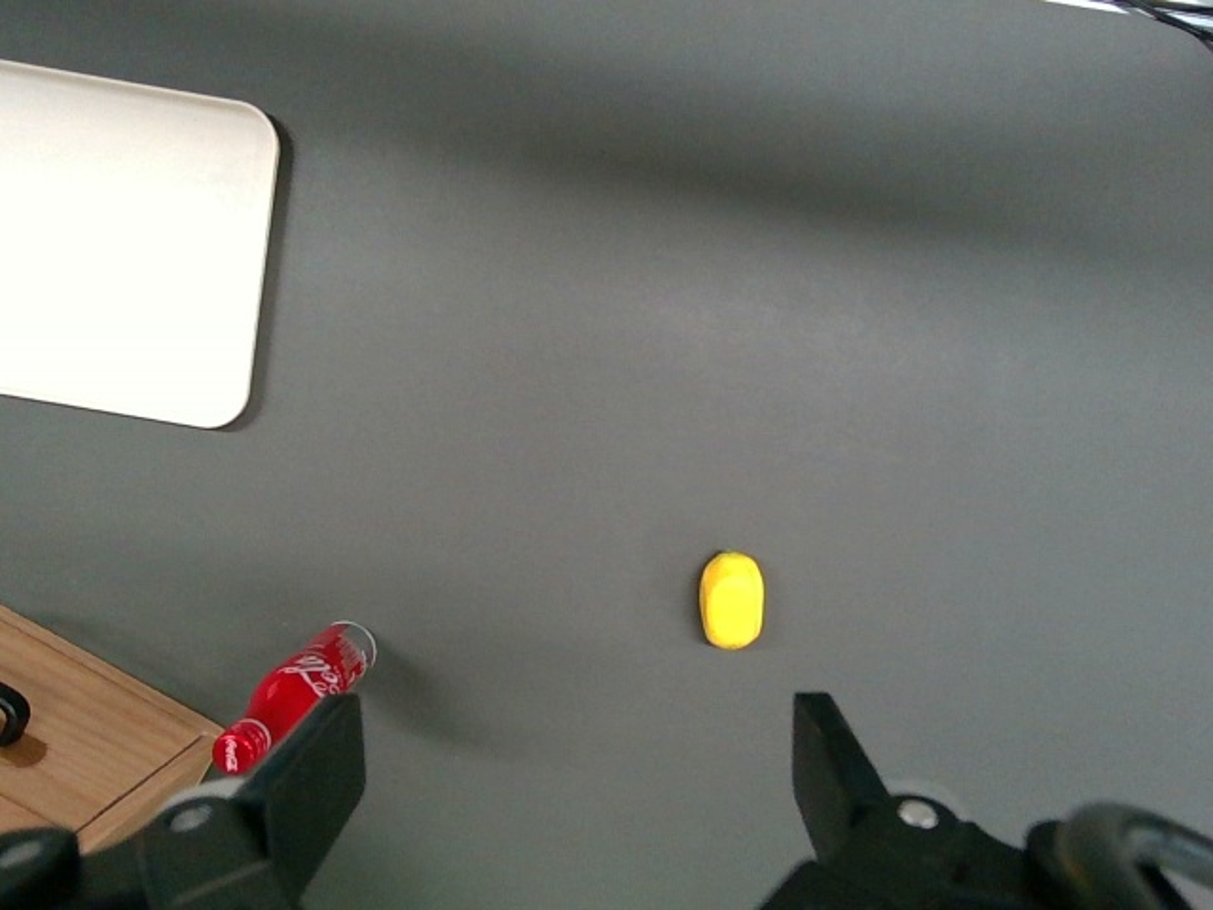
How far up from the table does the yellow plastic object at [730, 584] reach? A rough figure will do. About 42 mm.
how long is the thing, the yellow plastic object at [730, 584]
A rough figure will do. About 78 mm.
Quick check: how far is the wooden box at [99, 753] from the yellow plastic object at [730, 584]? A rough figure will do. About 494 mm.
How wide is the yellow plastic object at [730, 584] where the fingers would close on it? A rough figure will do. About 50 mm.
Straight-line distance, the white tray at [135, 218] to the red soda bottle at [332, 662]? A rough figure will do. About 400 mm.
